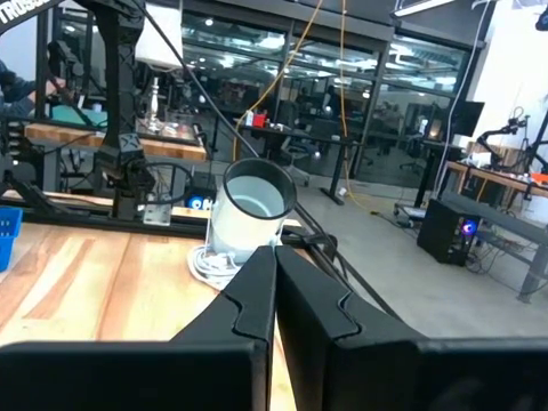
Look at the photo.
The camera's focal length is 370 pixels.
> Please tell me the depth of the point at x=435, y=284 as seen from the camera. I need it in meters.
Roughly 2.982 meters.
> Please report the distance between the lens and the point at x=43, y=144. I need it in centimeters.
Roughly 154.0 centimeters.
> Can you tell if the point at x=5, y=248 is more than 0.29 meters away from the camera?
Yes.
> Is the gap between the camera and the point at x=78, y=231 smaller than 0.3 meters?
No.
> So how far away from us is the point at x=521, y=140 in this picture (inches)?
Roughly 142.8 inches.
